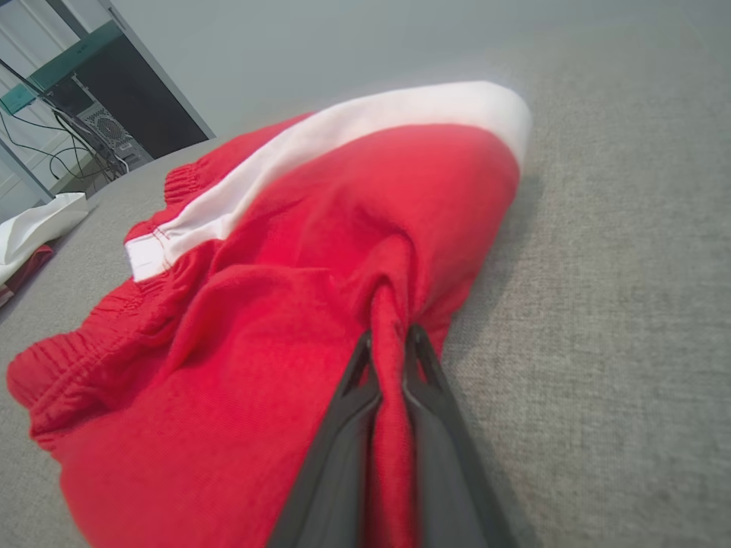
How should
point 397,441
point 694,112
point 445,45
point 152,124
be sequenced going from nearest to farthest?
1. point 397,441
2. point 694,112
3. point 445,45
4. point 152,124

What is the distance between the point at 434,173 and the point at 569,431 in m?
0.07

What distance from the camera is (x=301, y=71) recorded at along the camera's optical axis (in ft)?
2.05

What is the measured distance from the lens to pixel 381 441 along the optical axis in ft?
0.23

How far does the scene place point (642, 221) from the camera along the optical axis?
0.338ft

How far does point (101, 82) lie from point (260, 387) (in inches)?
55.55

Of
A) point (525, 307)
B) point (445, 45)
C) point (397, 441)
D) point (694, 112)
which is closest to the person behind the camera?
point (397, 441)

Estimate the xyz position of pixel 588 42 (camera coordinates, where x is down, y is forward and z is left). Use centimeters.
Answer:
(-11.7, 18.9, -11.2)

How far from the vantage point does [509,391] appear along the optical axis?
0.09 m

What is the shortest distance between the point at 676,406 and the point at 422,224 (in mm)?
69

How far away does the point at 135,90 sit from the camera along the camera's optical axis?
1.28 metres

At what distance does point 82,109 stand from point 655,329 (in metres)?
1.42

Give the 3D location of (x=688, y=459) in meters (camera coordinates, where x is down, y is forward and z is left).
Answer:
(0.037, 0.066, -0.064)

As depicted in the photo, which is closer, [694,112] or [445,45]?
[694,112]

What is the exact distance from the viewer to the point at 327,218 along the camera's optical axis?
121 millimetres

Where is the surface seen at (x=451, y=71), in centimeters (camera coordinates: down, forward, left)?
(-12.4, 23.7, -5.3)

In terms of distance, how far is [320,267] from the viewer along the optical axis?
12.3 centimetres

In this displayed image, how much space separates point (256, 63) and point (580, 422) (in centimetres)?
70.7

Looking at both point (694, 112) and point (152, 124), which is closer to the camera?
point (694, 112)

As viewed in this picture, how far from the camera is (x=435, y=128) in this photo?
0.11 metres

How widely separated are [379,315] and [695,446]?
71 millimetres

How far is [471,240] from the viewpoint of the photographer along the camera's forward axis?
0.10m

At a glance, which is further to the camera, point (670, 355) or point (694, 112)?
point (694, 112)
